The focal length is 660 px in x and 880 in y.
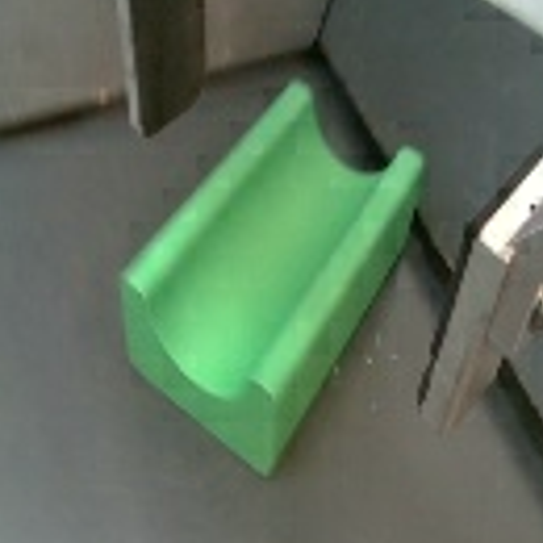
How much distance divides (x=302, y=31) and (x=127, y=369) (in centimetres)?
15.9

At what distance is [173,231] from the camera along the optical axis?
0.213 meters

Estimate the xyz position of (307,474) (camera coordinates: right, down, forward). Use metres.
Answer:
(0.012, 0.050, 0.212)

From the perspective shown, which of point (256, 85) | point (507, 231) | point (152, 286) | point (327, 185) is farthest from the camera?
point (256, 85)

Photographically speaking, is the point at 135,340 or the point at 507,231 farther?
the point at 135,340

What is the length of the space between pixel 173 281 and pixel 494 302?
125 millimetres

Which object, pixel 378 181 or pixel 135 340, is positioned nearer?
pixel 135 340

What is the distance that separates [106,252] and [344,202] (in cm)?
9.3

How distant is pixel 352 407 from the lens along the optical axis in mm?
227

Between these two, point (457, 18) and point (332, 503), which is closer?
point (332, 503)

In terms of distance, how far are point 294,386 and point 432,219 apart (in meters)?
0.095

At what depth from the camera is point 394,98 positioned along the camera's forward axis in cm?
28.8

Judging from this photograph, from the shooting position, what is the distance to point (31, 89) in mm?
281

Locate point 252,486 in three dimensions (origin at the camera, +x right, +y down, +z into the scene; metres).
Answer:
(-0.006, 0.052, 0.207)

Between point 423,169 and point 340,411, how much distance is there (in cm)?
8.8

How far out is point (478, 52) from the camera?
26.8 centimetres

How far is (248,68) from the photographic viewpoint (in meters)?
0.317

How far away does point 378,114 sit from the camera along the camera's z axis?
0.292m

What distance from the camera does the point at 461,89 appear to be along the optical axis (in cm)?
26.8

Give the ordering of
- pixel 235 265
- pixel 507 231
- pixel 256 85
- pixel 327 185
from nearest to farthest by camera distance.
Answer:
1. pixel 507 231
2. pixel 235 265
3. pixel 327 185
4. pixel 256 85

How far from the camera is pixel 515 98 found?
9.96 inches

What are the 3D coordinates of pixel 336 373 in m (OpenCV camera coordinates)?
(0.023, 0.028, 0.234)
